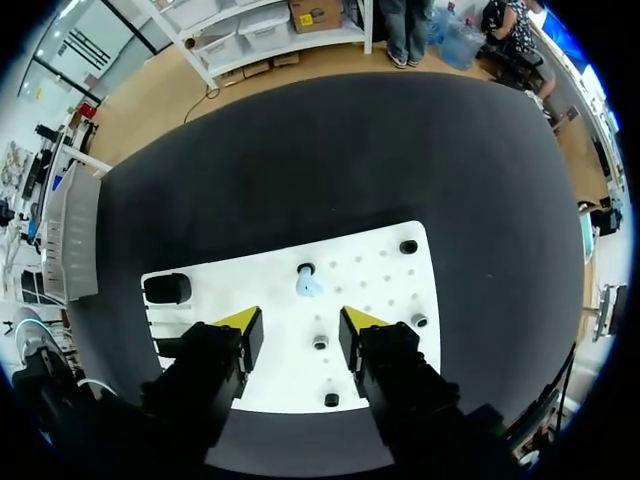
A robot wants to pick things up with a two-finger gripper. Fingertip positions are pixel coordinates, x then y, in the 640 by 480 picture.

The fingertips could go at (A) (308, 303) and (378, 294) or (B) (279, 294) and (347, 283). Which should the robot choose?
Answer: B

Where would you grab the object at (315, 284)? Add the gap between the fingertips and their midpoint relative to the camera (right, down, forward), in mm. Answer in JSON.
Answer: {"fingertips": [[285, 282], [333, 269]], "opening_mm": 37, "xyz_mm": [1, 32, 155]}

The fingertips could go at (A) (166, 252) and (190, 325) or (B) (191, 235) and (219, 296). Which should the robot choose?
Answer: A

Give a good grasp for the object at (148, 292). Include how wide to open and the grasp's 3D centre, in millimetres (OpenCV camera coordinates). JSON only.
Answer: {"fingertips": [[169, 263], [178, 312]], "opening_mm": 50, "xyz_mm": [-133, 54, 174]}

